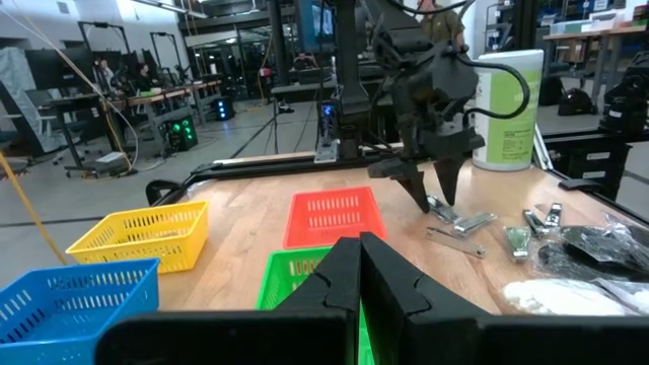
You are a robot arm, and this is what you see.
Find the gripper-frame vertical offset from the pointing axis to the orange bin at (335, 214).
15.1 centimeters down
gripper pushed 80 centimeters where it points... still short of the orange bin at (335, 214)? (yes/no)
No
